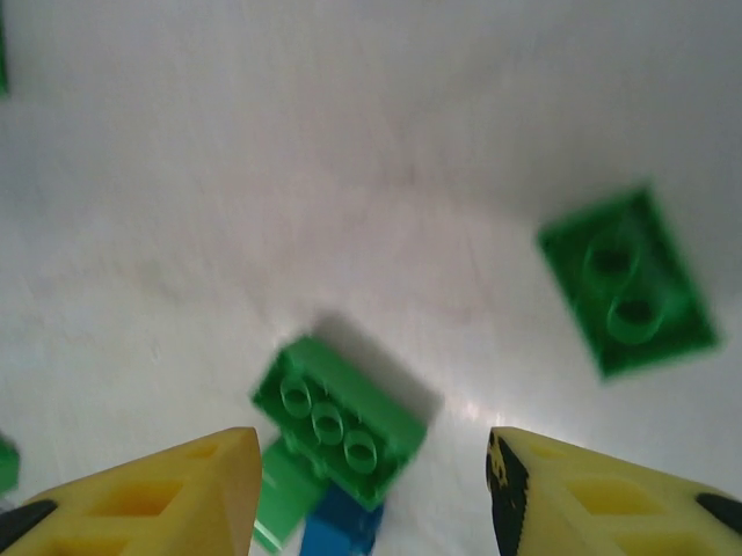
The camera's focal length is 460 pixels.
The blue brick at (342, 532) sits 0.102 m from the gripper's fingertips.
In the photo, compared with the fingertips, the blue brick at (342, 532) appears lower.
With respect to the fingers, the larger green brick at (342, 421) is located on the left.
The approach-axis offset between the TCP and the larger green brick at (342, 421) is 0.061 m.
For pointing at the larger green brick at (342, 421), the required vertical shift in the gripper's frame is down.
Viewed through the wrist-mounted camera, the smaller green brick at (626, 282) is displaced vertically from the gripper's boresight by 0.017 m up.
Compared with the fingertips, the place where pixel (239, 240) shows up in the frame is higher.
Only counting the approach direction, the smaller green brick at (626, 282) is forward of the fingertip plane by 0.044 m.
